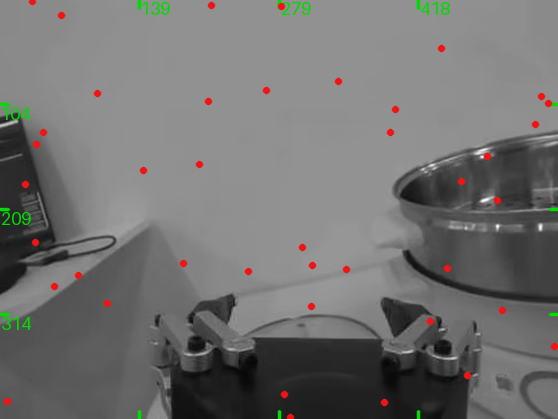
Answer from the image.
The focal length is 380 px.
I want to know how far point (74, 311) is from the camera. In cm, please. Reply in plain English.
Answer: Point (74, 311) sits about 85 cm away.
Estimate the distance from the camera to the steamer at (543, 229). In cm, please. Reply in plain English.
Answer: The steamer at (543, 229) sits about 25 cm away.
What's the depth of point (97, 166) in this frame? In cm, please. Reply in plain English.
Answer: 76 cm from the camera.
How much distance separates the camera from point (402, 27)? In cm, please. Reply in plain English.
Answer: About 63 cm.
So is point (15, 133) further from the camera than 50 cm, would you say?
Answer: yes
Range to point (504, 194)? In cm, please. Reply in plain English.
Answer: I'd estimate 45 cm.
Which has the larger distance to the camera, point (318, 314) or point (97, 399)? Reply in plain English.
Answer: Point (97, 399) is the farther one.
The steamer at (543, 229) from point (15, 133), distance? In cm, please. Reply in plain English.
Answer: 85 cm
